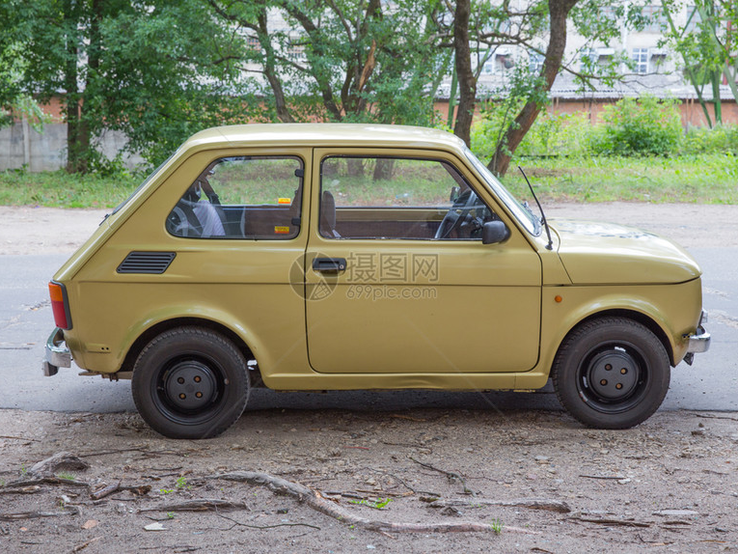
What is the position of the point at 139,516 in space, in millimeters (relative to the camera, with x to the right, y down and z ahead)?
(-1079, 1126, 3817)

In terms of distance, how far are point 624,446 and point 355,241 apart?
1.98m

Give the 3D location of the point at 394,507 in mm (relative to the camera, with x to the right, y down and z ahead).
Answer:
(122, 1116, 3946)

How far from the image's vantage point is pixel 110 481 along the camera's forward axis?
13.9ft

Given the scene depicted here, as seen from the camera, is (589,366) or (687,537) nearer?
(687,537)

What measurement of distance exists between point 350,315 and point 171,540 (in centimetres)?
166

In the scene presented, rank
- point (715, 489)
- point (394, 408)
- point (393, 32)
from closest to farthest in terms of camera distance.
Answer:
point (715, 489)
point (394, 408)
point (393, 32)

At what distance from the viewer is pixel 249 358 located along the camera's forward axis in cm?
495

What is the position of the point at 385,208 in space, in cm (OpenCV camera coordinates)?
(11, -45, 534)

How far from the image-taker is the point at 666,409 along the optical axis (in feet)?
18.0

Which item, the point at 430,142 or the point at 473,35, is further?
the point at 473,35

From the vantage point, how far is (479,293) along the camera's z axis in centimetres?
474

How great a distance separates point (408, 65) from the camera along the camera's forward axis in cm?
2057

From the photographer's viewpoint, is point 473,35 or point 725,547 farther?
point 473,35

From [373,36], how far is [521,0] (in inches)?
364

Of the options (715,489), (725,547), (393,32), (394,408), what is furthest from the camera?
(393,32)

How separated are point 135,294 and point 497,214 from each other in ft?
7.07

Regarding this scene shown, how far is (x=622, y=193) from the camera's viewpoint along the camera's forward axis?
19.0 m

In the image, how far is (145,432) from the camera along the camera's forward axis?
5.04 m

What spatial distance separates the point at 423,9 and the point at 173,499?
18.0 metres

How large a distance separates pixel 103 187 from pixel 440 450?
17058mm

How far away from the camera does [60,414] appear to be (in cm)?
543

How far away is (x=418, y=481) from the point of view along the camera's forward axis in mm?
4275
